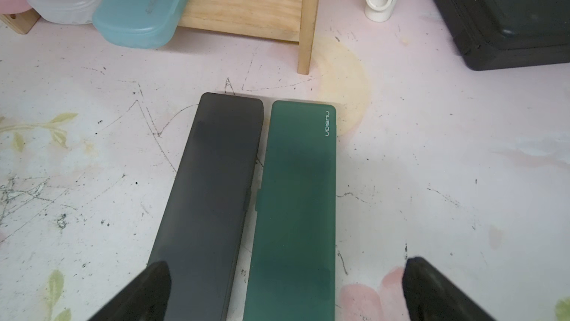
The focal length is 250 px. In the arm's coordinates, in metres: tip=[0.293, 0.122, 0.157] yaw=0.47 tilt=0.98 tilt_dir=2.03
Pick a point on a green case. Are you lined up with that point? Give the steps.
Green case: pixel (289, 317)
Spot straight below the gripper: (283, 279)
Gap right in the picture ≈ 0.003 m
Gap up in the picture ≈ -0.022 m
Picture right, in the arm's axes = (cos(yaw), sin(yaw)) = (cos(0.47), sin(0.47)) = (0.892, 0.453)
Picture up, in the arm's axes = (-sin(yaw), cos(yaw)) = (-0.453, 0.892)
Move = gap right × picture right + gap up × picture up = 0.003 × (0.892, 0.453) + (-0.022) × (-0.453, 0.892) = (0.013, -0.018) m
Goal = tip + move = (0.293, 0.122) + (0.013, -0.018) = (0.306, 0.104) m
Distance to move = √(0.013² + (-0.018)²) = 0.022 m
Lined up (within 0.02 m)? 0.022 ≥ 0.02, so no
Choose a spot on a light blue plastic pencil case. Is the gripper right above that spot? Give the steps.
Light blue plastic pencil case: pixel (139, 10)
Spot straight below the gripper: (283, 279)
Gap right in the picture ≈ -0.140 m
Gap up in the picture ≈ 0.208 m
Picture right, in the arm's axes = (cos(yaw), sin(yaw)) = (cos(0.47), sin(0.47)) = (0.892, 0.453)
Picture up, in the arm's axes = (-sin(yaw), cos(yaw)) = (-0.453, 0.892)
Move = gap right × picture right + gap up × picture up = -0.140 × (0.892, 0.453) + 0.208 × (-0.453, 0.892) = (-0.219, 0.122) m
Goal = tip + move = (0.293, 0.122) + (-0.219, 0.122) = (0.074, 0.244) m
Distance to move = √((-0.219)² + 0.122²) = 0.251 m
Lined up (within 0.02 m)? 0.251 ≥ 0.02, so no
